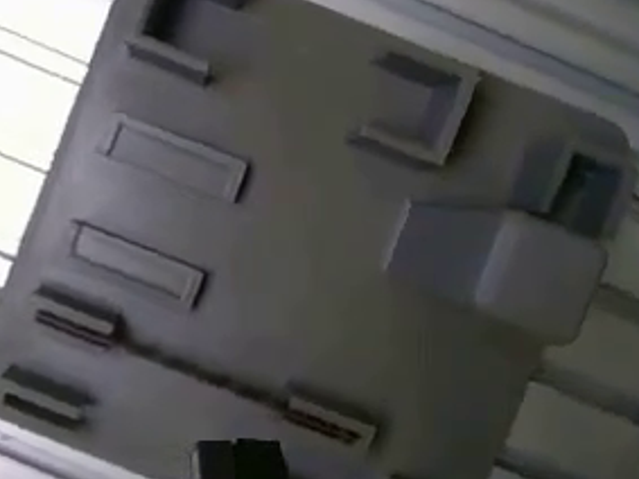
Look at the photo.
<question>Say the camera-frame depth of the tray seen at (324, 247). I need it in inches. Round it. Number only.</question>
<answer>15</answer>
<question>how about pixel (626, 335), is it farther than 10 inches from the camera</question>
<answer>yes</answer>
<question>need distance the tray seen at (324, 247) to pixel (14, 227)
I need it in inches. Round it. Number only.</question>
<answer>5</answer>
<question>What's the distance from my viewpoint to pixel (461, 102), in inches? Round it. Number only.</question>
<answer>13</answer>
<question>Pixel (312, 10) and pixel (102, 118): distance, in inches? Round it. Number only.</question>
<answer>4</answer>
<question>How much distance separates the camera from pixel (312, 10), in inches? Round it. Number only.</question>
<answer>14</answer>
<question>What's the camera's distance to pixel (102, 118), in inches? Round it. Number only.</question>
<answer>14</answer>
